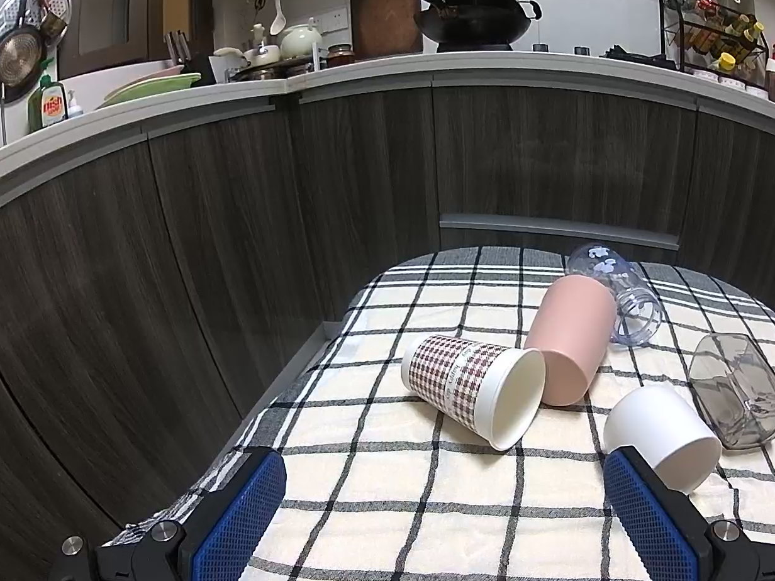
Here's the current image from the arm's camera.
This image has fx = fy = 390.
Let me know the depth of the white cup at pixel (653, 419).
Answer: About 21.0 cm.
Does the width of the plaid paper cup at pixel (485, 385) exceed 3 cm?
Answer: Yep.
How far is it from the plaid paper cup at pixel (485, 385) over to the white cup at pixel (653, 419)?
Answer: About 11.0 cm.
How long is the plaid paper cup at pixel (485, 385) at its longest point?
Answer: About 10.6 cm.
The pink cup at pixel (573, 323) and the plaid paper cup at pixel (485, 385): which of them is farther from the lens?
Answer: The pink cup.
